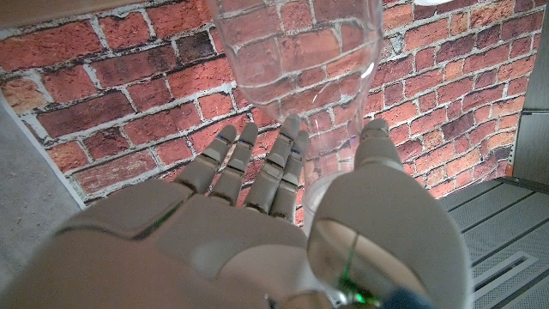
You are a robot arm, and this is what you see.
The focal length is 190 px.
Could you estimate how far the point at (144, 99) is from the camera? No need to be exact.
roughly 19 inches
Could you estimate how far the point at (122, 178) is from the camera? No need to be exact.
roughly 20 inches
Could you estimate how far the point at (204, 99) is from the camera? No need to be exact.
roughly 20 inches
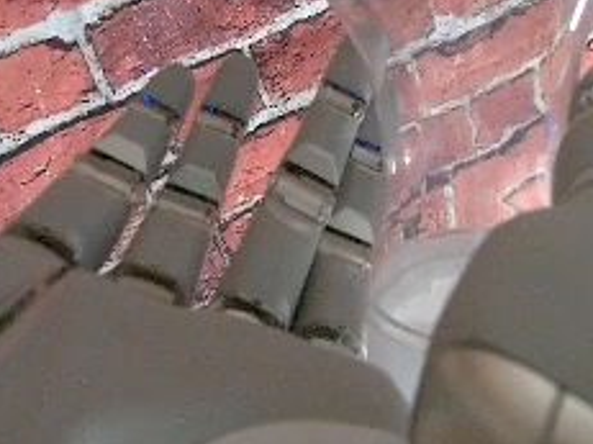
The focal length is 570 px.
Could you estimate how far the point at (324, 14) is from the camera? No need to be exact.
roughly 21 inches
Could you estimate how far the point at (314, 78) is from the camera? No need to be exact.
roughly 22 inches
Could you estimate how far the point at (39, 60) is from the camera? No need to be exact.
roughly 19 inches
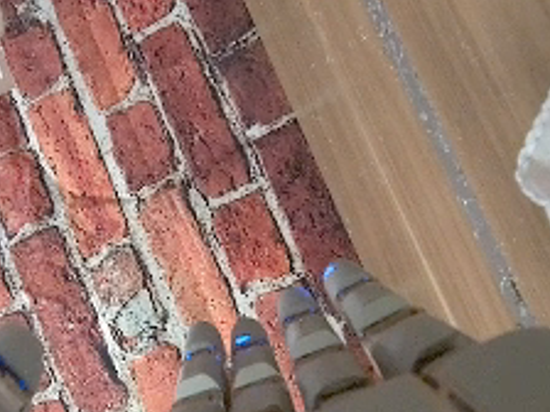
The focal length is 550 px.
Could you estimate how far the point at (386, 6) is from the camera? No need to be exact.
roughly 12 inches
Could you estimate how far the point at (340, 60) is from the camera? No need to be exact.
roughly 15 inches
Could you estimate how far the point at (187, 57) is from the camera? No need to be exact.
roughly 23 inches
